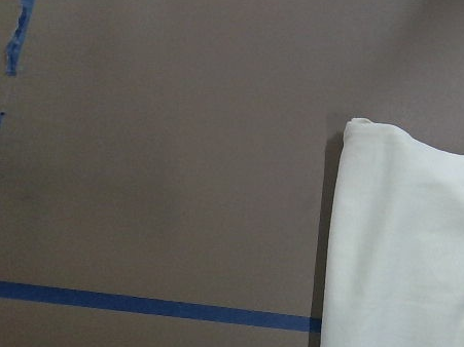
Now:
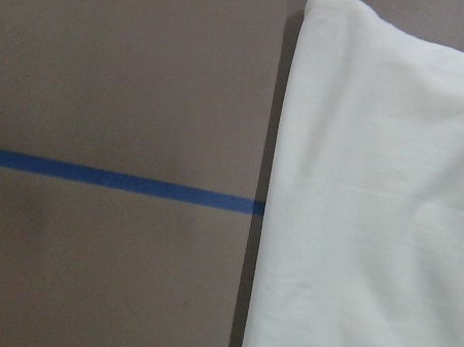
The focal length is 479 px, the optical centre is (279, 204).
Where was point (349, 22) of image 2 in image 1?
[385, 146]
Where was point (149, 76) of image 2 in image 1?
[211, 213]
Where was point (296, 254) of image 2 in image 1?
out of view
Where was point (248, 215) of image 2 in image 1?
[305, 332]
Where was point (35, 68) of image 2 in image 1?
[112, 216]
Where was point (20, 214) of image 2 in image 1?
out of view
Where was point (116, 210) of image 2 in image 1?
[189, 342]
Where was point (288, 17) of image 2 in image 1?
[330, 145]
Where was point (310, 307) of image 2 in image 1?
out of view
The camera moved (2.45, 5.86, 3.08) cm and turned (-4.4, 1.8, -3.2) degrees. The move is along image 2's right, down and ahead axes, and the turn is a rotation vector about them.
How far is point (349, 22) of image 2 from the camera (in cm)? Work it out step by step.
Match in image 1: (385, 146)
Lens distortion: small
Without the rotation = (385, 146) rotated by (4.4, -1.8, 3.2) degrees = (375, 114)
Shift in y = 114 - 22 = 92 px
Pixels from centre = 114 - 204 = -90 px
Depth = (focal length × move down - pixels from centre × move ahead) / shift = (479 × 5.86 - (-90) × 3.08) / 92 = (2806.94 - (-277.2)) / 92 = 3084.14 / 92 = 33.5 cm
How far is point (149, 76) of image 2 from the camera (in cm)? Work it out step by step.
Match in image 1: (211, 213)
Lens distortion: small
Without the rotation = (211, 213) rotated by (4.4, -1.8, 3.2) degrees = (196, 172)
Shift in y = 172 - 76 = 96 px
Pixels from centre = 172 - 204 = -32 px
Depth = (focal length × move down - pixels from centre × move ahead) / shift = (479 × 5.86 - (-32) × 3.08) / 96 = (2806.94 - (-98.56)) / 96 = 2905.5 / 96 = 30.3 cm
